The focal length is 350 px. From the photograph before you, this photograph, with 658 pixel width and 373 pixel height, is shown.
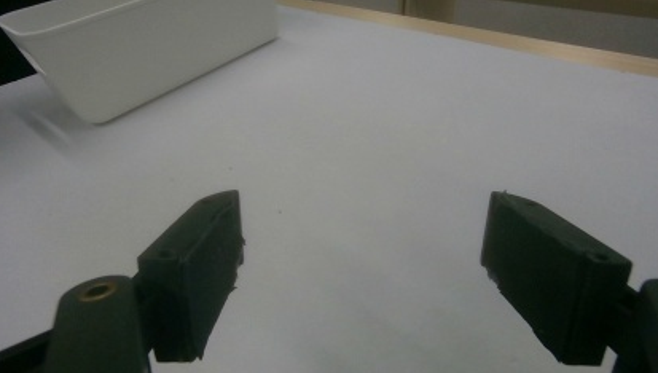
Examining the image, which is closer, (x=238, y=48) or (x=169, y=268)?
(x=169, y=268)

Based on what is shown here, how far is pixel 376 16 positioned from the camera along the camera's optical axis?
466mm

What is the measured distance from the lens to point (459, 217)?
0.22 m

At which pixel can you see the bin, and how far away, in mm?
[144, 51], 345 mm

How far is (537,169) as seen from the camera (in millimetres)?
238

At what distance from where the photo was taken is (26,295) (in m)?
0.22

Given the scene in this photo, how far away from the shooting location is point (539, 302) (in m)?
0.08

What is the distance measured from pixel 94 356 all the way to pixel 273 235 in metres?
0.18

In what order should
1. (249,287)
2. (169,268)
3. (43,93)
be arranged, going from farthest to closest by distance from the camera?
(43,93), (249,287), (169,268)

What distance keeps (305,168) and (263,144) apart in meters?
0.05

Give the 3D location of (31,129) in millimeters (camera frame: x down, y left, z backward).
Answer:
(-58, 308, -357)

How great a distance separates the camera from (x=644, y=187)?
0.705ft

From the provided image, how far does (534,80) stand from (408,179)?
172 mm

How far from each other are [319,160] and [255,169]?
0.168ft

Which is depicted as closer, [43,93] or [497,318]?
[497,318]

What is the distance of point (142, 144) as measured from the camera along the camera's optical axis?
319 millimetres

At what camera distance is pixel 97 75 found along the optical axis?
1.073 ft

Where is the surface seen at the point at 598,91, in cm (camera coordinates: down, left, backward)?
(-8.0, -22.6, -28.8)
